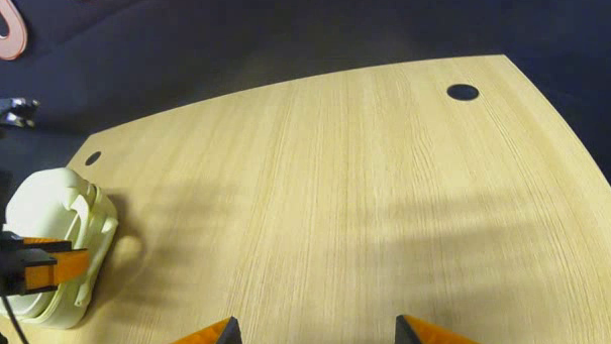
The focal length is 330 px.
* **depth at point (572, 61) (m):** 0.486
* **point (173, 21)–point (128, 79) distance (m):** 0.219
* **point (128, 79)/point (382, 163) closer to camera:** point (382, 163)
* **point (144, 87) range from camera (m):** 0.685
* **farther from lens, point (173, 21) or point (316, 202):** point (173, 21)
* **sensor-to-point (476, 242) distance (m):** 0.305
